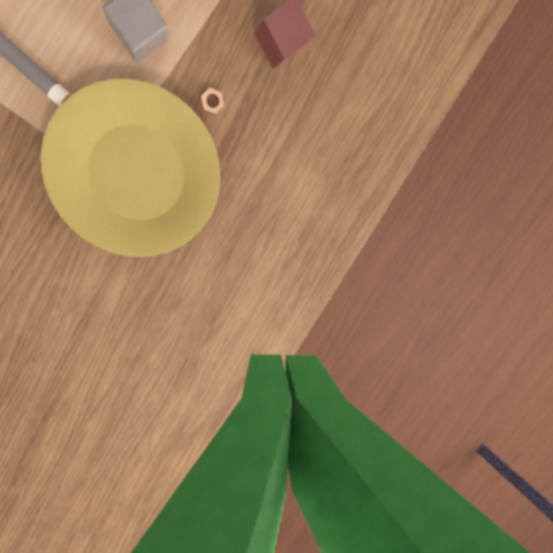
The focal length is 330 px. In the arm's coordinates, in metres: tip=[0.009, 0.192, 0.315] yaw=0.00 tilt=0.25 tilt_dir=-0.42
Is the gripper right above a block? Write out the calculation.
Block: pixel (137, 25)
Where the gripper would land: (196, 224)
Error right in the picture ≈ -0.042 m
Error up in the picture ≈ 0.159 m
Picture right, in the arm's axes = (cos(yaw), sin(yaw)) = (cos(0.00), sin(0.00)) = (1.000, 0.000)
Picture up, in the arm's axes = (-sin(yaw), cos(yaw)) = (0.000, 1.000)
Move = error right × picture right + error up × picture up = -0.042 × (1.000, 0.000) + 0.159 × (0.000, 1.000) = (-0.042, 0.159) m
Goal = tip + move = (0.009, 0.192) + (-0.042, 0.159) = (-0.033, 0.351) m
Length of the move = √((-0.042)² + 0.159²) = 0.164 m
Lined up (within 0.02 m)? 0.164 ≥ 0.02, so no
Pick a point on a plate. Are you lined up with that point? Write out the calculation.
Plate: pixel (130, 167)
Where the gripper would land: (196, 224)
Error right in the picture ≈ -0.059 m
Error up in the picture ≈ 0.053 m
Picture right, in the arm's axes = (cos(yaw), sin(yaw)) = (cos(0.00), sin(0.00)) = (1.000, 0.000)
Picture up, in the arm's axes = (-sin(yaw), cos(yaw)) = (0.000, 1.000)
Move = error right × picture right + error up × picture up = -0.059 × (1.000, 0.000) + 0.053 × (0.000, 1.000) = (-0.059, 0.053) m
Goal = tip + move = (0.009, 0.192) + (-0.059, 0.053) = (-0.050, 0.245) m
Length of the move = √((-0.059)² + 0.053²) = 0.079 m
Lined up (within 0.02 m)? 0.079 ≥ 0.02, so no
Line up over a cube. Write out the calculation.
Cube: pixel (283, 32)
Where the gripper would land: (196, 224)
Error right in the picture ≈ 0.078 m
Error up in the picture ≈ 0.167 m
Picture right, in the arm's axes = (cos(yaw), sin(yaw)) = (cos(0.00), sin(0.00)) = (1.000, 0.000)
Picture up, in the arm's axes = (-sin(yaw), cos(yaw)) = (0.000, 1.000)
Move = error right × picture right + error up × picture up = 0.078 × (1.000, 0.000) + 0.167 × (0.000, 1.000) = (0.078, 0.167) m
Goal = tip + move = (0.009, 0.192) + (0.078, 0.167) = (0.087, 0.359) m
Length of the move = √(0.078² + 0.167²) = 0.184 m
Lined up already (within 0.02 m)? 0.184 ≥ 0.02, so no
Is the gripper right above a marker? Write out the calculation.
Marker: pixel (7, 48)
Where the gripper would land: (196, 224)
Error right in the picture ≈ -0.143 m
Error up in the picture ≈ 0.140 m
Picture right, in the arm's axes = (cos(yaw), sin(yaw)) = (cos(0.00), sin(0.00)) = (1.000, 0.000)
Picture up, in the arm's axes = (-sin(yaw), cos(yaw)) = (0.000, 1.000)
Move = error right × picture right + error up × picture up = -0.143 × (1.000, 0.000) + 0.140 × (0.000, 1.000) = (-0.143, 0.140) m
Goal = tip + move = (0.009, 0.192) + (-0.143, 0.140) = (-0.134, 0.332) m
Length of the move = √((-0.143)² + 0.140²) = 0.200 m
Lined up (within 0.02 m)? 0.200 ≥ 0.02, so no
